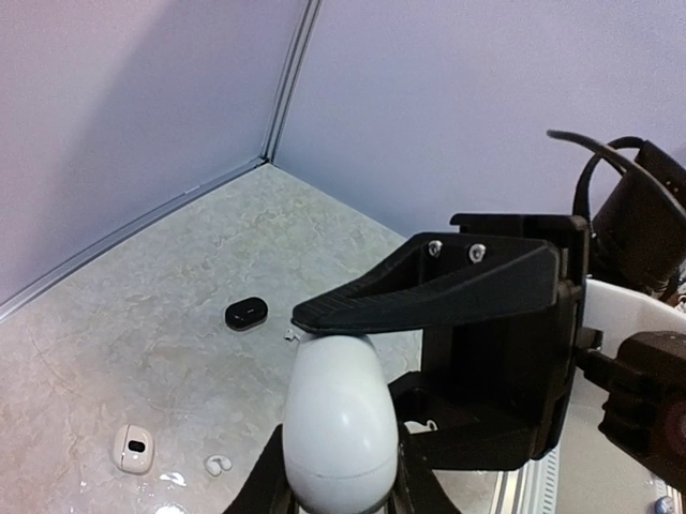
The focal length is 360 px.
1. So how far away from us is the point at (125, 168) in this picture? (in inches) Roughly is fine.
20 inches
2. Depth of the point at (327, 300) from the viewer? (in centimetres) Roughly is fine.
11 centimetres
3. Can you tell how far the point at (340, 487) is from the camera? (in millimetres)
61 millimetres
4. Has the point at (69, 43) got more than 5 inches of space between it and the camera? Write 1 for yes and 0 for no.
1
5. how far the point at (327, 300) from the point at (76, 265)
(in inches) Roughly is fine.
22 inches
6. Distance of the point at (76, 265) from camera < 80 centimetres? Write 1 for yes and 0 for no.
1
